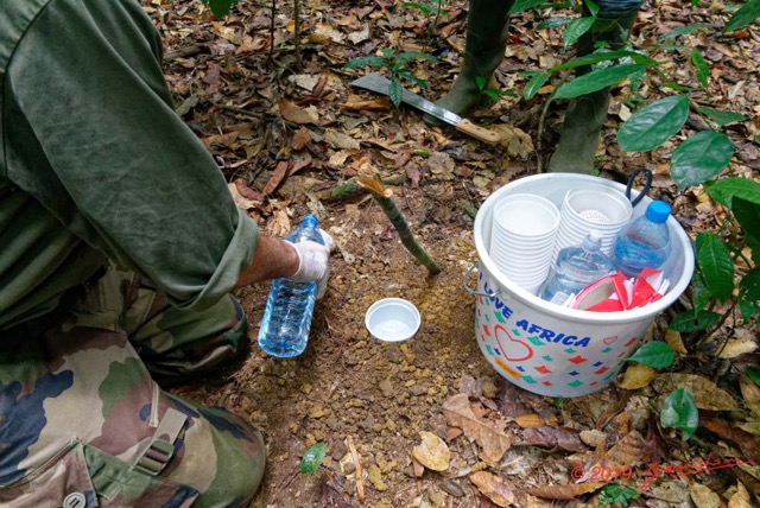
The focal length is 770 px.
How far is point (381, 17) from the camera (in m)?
2.007
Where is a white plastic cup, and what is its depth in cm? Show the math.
Location: (392, 319)
Edges: (365, 319), (420, 319)
Size in pixels = 420 − 365 = 55 px
Real size ≈ 9.9 cm
Depth = focal length × real size / size in pixels = 770 × 9.9 / 55 = 138.6 cm
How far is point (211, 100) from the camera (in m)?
1.747
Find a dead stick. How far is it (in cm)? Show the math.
Location: (358, 469)
Edges: (349, 436), (362, 502)
Size in pixels = √((362 − 349)² + (502 − 436)²) = 67 px
Real size ≈ 10.3 cm
Depth = focal length × real size / size in pixels = 770 × 10.3 / 67 = 118.4 cm
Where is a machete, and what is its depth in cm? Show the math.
Location: (426, 107)
Edges: (360, 77), (499, 139)
Size in pixels = √((499 − 360)² + (139 − 77)²) = 152 px
Real size ≈ 33.4 cm
Depth = focal length × real size / size in pixels = 770 × 33.4 / 152 = 169.2 cm
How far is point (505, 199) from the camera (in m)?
1.208
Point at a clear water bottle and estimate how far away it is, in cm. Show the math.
Location: (290, 304)
Edges: (278, 356), (310, 215)
Size in pixels = √((310 − 278)² + (356 − 215)²) = 145 px
Real size ≈ 25.7 cm
Depth = focal length × real size / size in pixels = 770 × 25.7 / 145 = 136.5 cm
